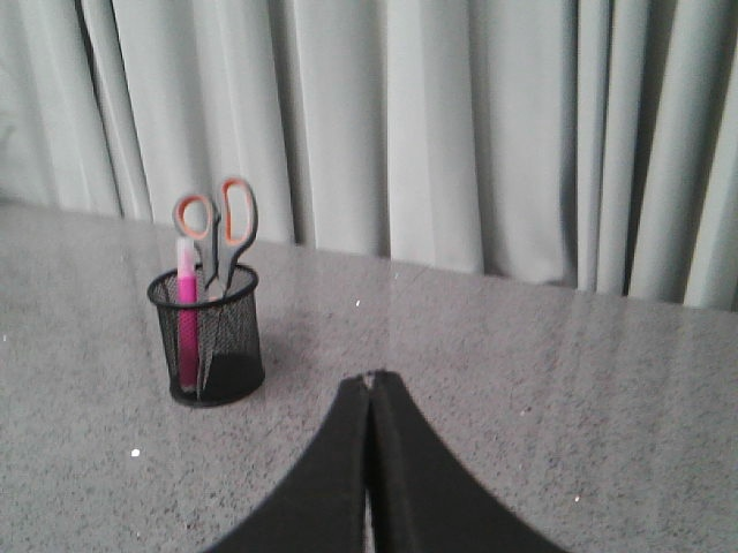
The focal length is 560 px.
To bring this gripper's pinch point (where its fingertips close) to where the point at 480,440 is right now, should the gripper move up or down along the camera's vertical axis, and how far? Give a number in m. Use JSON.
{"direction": "down", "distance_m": 0.103}

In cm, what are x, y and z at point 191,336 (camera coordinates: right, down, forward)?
(-14.8, 5.9, 46.2)

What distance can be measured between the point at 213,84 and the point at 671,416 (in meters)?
0.712

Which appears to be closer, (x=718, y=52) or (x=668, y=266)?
(x=718, y=52)

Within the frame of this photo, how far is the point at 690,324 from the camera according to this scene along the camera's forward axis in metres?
0.597

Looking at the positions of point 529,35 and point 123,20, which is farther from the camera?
point 123,20

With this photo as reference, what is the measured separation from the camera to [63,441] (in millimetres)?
441

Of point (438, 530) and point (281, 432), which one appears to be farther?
point (281, 432)

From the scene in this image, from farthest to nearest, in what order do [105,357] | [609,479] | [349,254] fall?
[349,254], [105,357], [609,479]

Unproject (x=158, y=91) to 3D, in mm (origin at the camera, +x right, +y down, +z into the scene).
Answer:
(-317, -255, 838)

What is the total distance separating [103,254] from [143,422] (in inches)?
16.91

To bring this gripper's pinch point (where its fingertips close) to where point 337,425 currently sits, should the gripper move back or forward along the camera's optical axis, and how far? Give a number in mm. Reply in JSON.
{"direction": "back", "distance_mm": 26}

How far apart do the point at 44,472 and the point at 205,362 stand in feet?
0.439

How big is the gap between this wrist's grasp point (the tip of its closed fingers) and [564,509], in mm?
309

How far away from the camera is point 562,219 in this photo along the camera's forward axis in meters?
0.677

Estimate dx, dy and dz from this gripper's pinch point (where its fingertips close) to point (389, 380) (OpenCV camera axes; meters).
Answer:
(0.002, -0.010, -0.012)

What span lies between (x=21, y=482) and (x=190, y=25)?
652 mm

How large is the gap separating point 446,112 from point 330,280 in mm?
251

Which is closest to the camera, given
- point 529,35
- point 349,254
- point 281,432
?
point 281,432

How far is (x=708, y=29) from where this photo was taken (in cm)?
54.8

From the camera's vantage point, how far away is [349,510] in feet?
0.224

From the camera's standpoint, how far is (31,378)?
1.718 feet

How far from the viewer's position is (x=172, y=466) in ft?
1.361

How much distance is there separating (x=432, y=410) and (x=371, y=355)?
103 mm

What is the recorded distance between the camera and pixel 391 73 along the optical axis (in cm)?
68.8

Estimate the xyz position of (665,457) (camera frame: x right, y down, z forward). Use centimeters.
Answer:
(21.1, 14.0, 41.2)

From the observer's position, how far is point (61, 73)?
0.890 meters
